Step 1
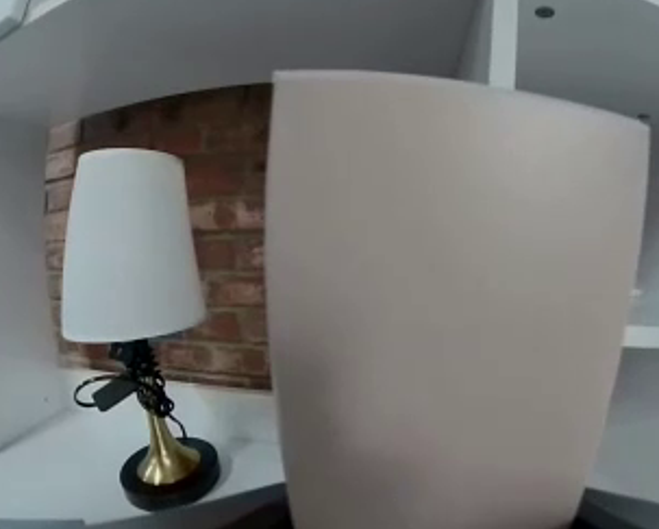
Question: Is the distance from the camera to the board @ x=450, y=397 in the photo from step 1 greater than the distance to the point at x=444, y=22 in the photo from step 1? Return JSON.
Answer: {"estimate": false}

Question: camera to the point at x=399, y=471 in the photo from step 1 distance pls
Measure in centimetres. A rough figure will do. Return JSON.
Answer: {"estimate_cm": 5}

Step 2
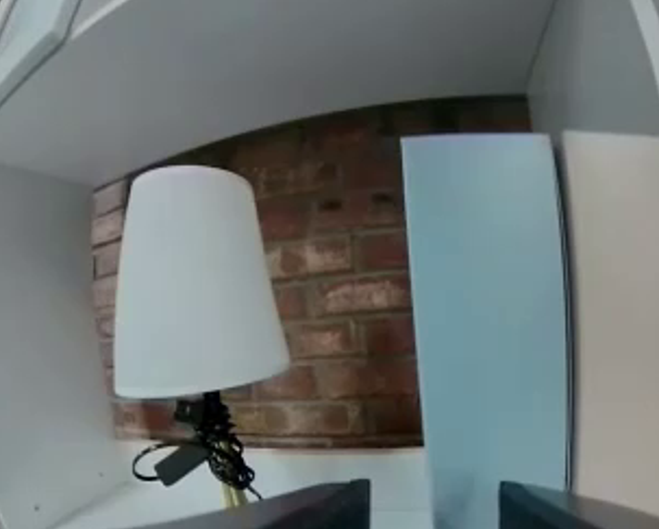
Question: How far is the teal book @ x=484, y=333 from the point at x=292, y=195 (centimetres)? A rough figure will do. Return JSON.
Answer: {"estimate_cm": 43}

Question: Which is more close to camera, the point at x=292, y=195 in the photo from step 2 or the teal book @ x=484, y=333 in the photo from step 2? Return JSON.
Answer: {"estimate": "teal book @ x=484, y=333 in the photo from step 2"}

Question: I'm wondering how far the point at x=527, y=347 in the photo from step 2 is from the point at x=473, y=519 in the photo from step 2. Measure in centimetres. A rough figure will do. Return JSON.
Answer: {"estimate_cm": 8}

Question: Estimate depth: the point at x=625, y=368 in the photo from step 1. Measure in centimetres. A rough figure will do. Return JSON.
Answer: {"estimate_cm": 30}

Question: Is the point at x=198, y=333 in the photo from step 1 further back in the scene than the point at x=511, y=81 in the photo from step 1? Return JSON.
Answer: {"estimate": true}

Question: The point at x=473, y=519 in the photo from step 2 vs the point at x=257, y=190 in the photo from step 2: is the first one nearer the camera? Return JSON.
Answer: {"estimate": true}

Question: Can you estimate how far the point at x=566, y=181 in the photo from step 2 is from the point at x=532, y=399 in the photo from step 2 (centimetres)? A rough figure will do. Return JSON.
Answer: {"estimate_cm": 8}

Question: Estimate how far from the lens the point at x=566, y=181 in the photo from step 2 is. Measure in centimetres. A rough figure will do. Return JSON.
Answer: {"estimate_cm": 10}

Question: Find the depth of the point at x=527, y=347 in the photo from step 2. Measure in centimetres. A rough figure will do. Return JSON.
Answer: {"estimate_cm": 10}

